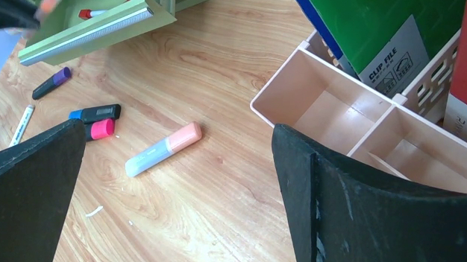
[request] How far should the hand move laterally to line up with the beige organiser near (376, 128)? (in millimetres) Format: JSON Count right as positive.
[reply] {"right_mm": 126}
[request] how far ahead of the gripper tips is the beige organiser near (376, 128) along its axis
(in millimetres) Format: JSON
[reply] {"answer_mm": 31}
